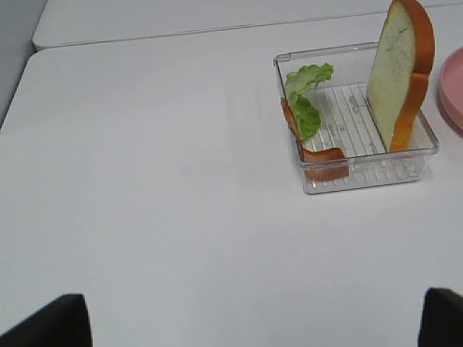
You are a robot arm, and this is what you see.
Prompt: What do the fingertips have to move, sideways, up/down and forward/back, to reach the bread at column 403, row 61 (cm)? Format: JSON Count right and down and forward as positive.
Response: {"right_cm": 14.8, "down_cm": -4.1, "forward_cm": 35.8}

